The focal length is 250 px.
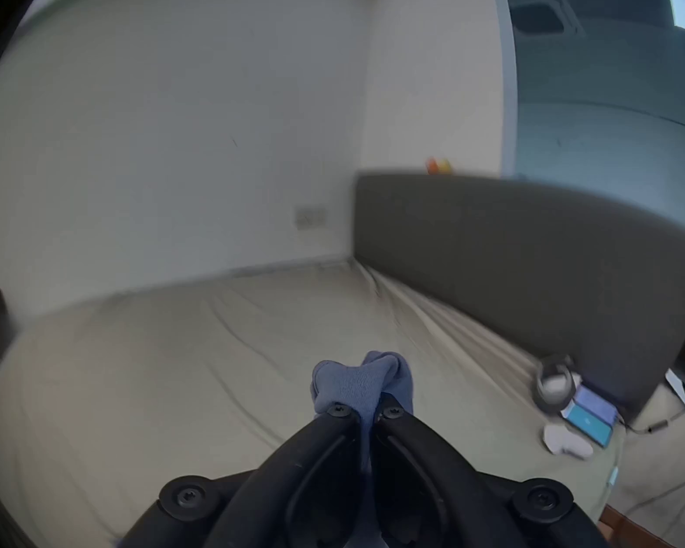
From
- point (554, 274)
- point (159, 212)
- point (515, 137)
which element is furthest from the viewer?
point (159, 212)

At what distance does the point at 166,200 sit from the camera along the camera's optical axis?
0.91 m

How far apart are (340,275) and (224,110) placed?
943mm

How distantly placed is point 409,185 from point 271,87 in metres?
0.81

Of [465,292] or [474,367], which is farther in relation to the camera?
[465,292]

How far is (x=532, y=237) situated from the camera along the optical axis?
20.42 inches

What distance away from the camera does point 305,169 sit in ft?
3.87

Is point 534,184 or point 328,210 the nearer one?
point 534,184

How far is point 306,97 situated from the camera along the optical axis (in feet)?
3.41

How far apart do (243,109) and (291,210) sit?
1.840 ft

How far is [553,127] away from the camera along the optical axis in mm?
2565

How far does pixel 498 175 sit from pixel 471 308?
44.5 centimetres

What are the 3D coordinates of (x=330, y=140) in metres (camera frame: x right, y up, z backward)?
(-0.074, 0.694, -1.183)

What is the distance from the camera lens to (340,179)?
4.223 feet

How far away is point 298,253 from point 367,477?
1.28m

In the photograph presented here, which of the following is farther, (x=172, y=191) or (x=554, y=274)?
(x=172, y=191)

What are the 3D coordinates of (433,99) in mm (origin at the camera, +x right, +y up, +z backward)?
(338, 701, -788)

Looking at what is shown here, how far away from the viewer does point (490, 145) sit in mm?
636

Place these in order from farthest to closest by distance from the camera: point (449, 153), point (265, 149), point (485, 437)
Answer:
point (265, 149)
point (449, 153)
point (485, 437)

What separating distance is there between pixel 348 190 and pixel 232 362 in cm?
107.4

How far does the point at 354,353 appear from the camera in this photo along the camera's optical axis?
60.7 centimetres

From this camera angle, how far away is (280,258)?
1282 mm

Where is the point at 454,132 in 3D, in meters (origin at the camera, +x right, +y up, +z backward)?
(0.389, 0.517, -0.743)
